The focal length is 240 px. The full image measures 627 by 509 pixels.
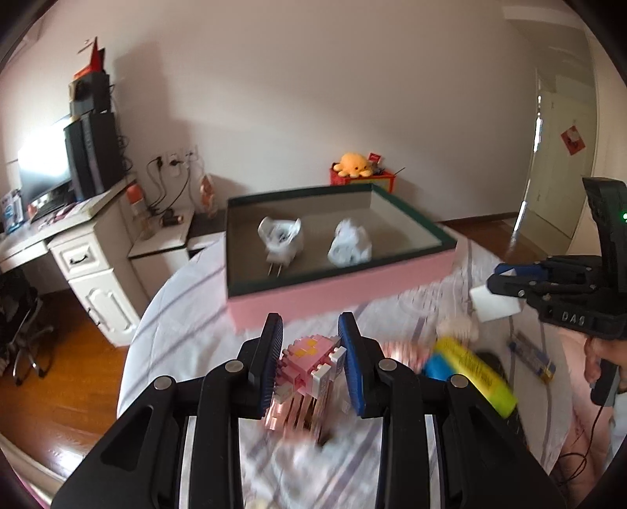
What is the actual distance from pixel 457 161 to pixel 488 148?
48.5 cm

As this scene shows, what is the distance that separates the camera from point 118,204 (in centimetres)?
79.7

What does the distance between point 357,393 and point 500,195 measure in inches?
113.85

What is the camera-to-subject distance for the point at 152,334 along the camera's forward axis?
22.0cm

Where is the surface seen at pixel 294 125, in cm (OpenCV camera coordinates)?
(-7.1, -70.5, 115.1)

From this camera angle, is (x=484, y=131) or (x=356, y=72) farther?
(x=484, y=131)

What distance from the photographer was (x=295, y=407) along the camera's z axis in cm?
13.5

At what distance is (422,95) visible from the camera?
1207 mm

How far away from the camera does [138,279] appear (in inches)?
36.96

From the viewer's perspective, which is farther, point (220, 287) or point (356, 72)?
point (356, 72)

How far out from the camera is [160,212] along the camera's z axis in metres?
1.14

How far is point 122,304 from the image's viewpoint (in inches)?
31.81

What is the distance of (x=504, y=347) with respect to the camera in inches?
7.35

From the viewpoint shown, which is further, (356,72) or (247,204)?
(356,72)

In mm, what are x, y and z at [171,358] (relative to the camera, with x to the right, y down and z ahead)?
(-135, 99, 196)

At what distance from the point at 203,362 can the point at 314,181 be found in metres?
1.29

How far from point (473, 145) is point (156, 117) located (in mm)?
2261

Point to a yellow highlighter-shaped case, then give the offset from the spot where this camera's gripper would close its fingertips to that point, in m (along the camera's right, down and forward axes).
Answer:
(475, 370), offset (0.143, 0.061, 0.021)
